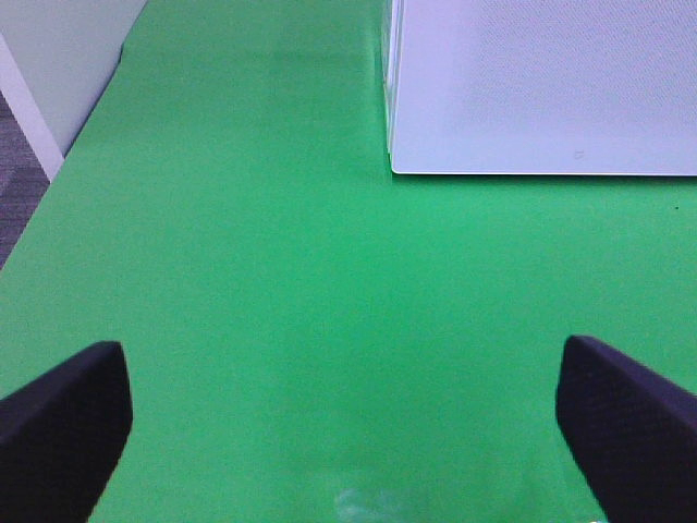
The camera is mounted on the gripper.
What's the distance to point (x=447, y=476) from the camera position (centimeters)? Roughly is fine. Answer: Approx. 34 cm.
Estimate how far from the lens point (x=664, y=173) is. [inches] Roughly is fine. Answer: Approx. 20 in.
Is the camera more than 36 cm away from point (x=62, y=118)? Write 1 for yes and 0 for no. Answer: 1
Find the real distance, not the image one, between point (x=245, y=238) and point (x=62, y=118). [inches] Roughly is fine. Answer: Approx. 11 in.
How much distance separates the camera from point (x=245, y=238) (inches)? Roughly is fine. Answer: Approx. 19 in.
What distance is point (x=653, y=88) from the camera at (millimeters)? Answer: Approx. 453 mm.
